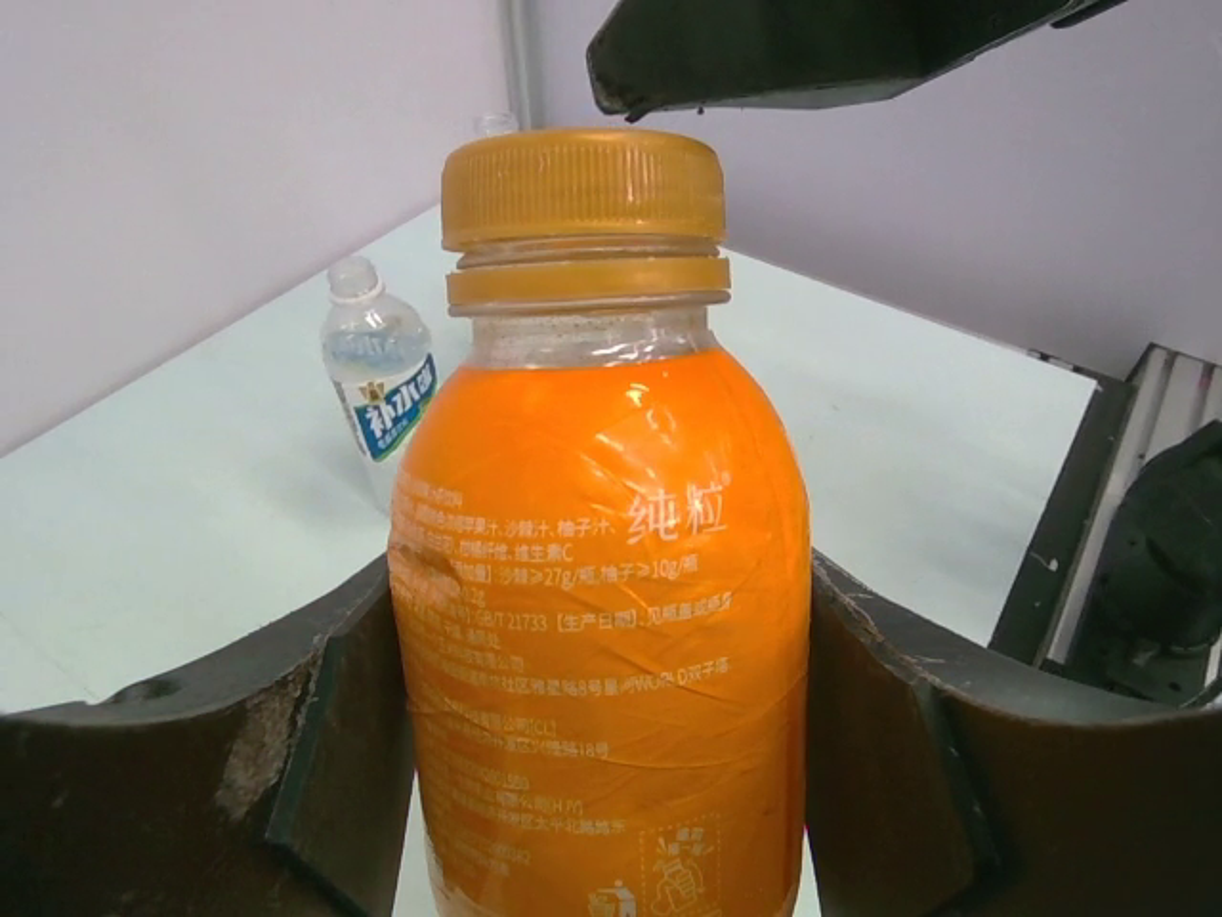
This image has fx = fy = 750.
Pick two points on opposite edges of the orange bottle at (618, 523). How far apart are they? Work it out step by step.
Physical span: about 6.1 cm
Endpoints: (394, 523), (806, 523)
Span in pixels = 806 - 394 = 412 px
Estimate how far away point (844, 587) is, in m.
0.118
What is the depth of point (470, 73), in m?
0.846
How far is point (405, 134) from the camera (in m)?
0.809
